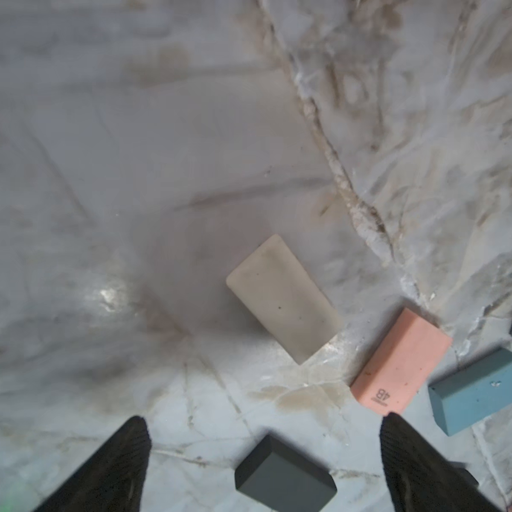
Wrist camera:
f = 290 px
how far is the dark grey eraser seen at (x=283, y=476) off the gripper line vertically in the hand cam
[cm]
5.0 centimetres down
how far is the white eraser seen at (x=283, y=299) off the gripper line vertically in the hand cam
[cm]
2.9 centimetres up
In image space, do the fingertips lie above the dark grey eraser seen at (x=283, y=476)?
yes
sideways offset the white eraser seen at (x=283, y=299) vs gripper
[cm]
0.7 centimetres right
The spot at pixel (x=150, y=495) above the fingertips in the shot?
no
